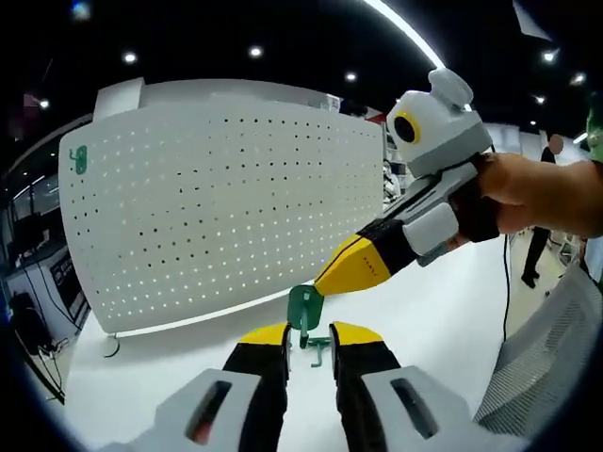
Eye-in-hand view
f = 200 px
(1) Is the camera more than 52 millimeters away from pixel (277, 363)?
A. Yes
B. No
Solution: A
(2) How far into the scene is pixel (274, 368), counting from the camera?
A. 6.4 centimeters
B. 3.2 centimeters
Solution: A
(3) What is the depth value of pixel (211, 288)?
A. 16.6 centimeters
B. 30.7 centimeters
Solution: B
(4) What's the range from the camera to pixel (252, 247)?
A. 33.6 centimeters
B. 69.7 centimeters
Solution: A
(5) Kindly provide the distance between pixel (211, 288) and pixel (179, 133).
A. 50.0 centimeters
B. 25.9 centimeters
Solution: B
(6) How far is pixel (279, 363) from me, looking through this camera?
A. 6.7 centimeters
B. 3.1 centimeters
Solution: A
